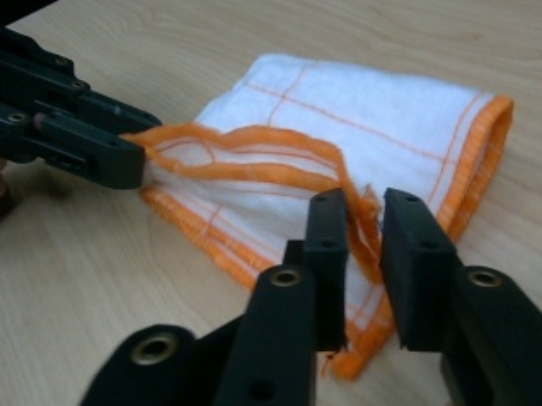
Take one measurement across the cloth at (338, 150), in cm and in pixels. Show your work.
Physical size ≈ 11.9 cm
Edges: (229, 272), (407, 75)
Size in the image = √((407 - 229)² + (272 - 75)²) = 266 px
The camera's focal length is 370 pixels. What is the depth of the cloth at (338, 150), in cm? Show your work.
Depth = focal length · physical size / size in the image = 370 · 11.9 / 266 = 16.6 cm
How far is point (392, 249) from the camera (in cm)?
9.0
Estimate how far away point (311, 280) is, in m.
0.07
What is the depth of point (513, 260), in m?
0.15
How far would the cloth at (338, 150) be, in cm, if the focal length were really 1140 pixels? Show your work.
Depth = focal length · physical size / size in the image = 1140 · 11.9 / 266 = 51.0 cm
